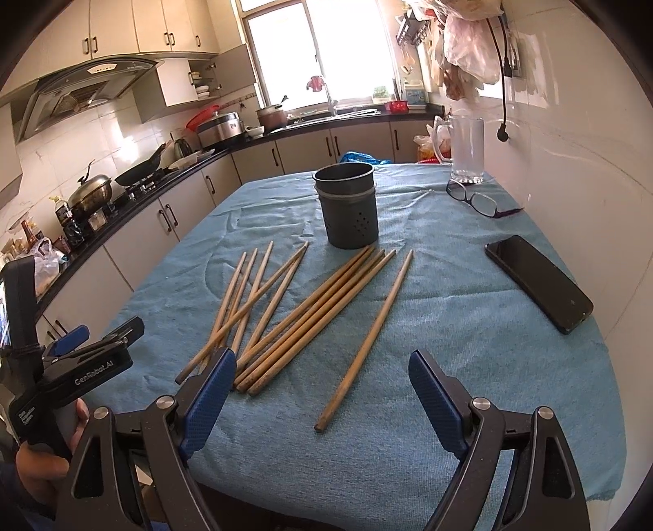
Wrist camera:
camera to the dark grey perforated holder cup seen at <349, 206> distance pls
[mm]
That's 295 millimetres.
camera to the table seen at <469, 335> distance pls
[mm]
That's 199 millimetres.
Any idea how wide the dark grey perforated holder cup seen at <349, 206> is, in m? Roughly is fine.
0.07 metres or so.
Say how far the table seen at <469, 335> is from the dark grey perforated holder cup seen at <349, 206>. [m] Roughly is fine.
Close to 0.20 metres.
